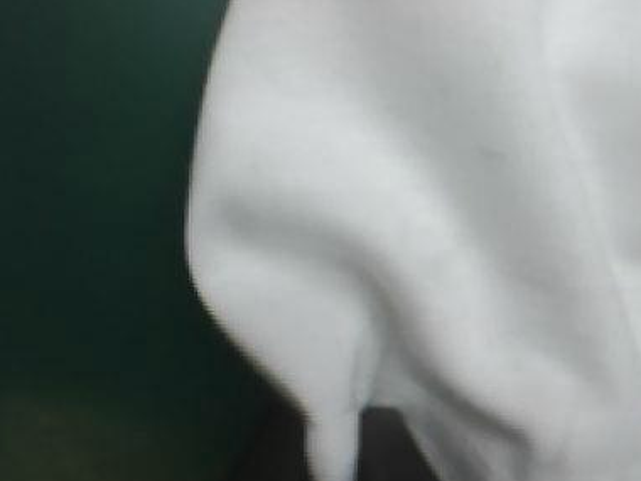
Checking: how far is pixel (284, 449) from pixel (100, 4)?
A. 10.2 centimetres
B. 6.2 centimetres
B.
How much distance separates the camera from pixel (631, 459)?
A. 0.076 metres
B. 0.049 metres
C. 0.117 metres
C.
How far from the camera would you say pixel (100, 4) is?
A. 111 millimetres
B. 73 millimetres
A.
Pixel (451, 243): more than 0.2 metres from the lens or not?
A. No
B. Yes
A.
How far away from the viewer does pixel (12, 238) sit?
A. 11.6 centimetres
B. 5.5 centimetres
A.
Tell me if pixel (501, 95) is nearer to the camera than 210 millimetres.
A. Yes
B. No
A.
